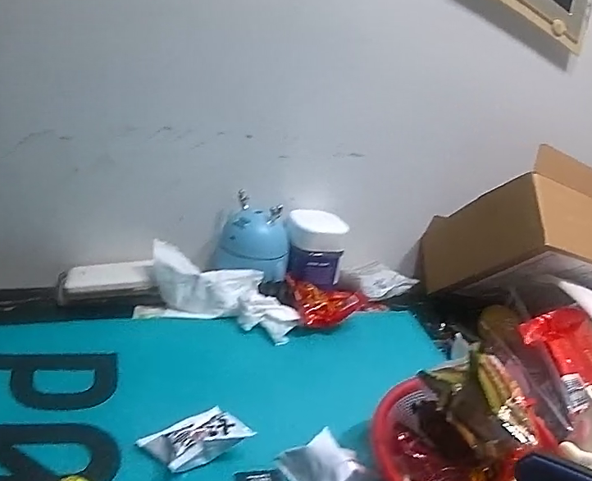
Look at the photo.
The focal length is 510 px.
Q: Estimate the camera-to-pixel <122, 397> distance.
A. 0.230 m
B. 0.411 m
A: B
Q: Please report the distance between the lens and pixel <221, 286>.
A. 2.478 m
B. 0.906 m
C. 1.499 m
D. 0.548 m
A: D
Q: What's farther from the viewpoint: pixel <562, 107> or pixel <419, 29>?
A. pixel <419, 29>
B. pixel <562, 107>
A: B
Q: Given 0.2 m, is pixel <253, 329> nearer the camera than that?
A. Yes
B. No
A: B
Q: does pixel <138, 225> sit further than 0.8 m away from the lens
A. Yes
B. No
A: B
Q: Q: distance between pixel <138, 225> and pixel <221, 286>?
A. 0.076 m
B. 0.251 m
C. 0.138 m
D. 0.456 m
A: C
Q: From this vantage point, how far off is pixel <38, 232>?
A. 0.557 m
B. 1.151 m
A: A
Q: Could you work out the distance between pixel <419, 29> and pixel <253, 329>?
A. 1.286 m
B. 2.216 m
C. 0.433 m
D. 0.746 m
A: C
